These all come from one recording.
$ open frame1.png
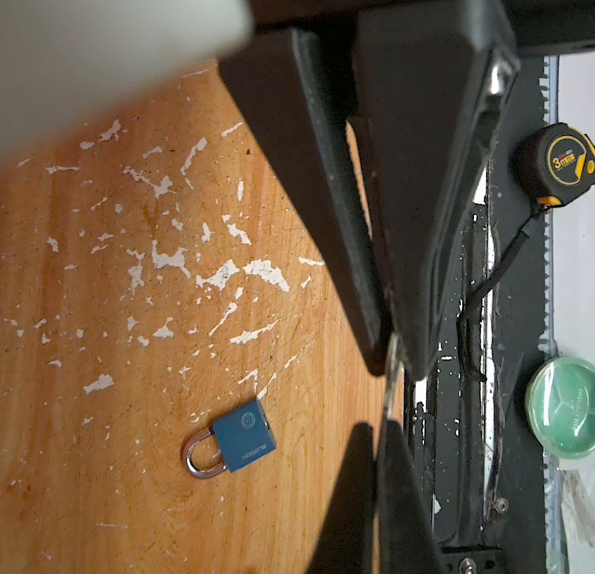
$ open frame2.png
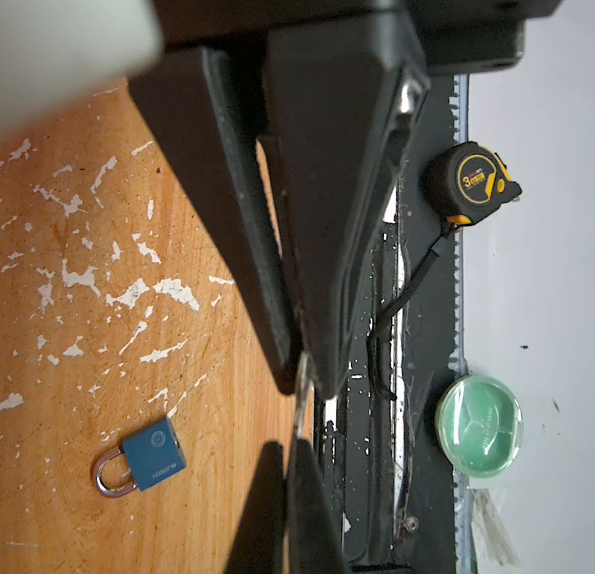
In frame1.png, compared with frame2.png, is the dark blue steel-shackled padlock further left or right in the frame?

right

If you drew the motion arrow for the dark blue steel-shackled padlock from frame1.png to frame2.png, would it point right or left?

left

